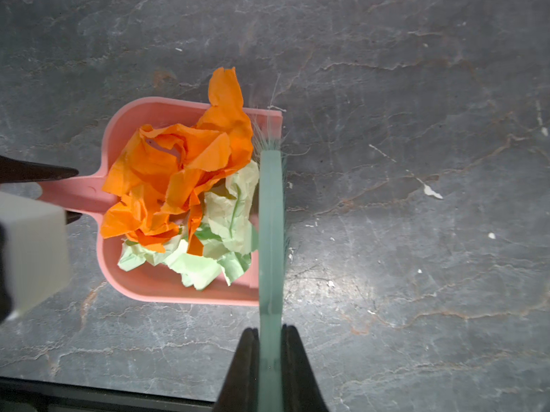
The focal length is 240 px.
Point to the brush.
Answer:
[269,213]

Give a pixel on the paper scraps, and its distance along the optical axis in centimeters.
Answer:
[175, 183], 14.2 centimeters

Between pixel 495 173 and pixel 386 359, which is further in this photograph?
pixel 386 359

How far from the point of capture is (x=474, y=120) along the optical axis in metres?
0.18

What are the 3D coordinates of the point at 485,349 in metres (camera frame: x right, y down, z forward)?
(0.169, 0.108, 0.196)

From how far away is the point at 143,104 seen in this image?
6.50 inches

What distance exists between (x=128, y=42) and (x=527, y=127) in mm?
314

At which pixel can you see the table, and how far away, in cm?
(451,102), 17.9 cm

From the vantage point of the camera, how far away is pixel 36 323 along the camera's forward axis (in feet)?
0.75

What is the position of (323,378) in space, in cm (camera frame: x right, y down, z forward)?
(4.2, 14.1, 21.0)

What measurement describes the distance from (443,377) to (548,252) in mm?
122

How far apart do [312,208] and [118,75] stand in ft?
0.63

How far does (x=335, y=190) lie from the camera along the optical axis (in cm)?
19.2

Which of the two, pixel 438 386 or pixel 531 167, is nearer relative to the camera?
pixel 531 167

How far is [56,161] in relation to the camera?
0.21 meters

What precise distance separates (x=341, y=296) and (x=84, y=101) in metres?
0.27

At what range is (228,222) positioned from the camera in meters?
0.16

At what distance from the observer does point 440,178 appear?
0.18 meters

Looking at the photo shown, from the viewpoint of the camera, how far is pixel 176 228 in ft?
0.50

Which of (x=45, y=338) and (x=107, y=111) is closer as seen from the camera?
(x=107, y=111)
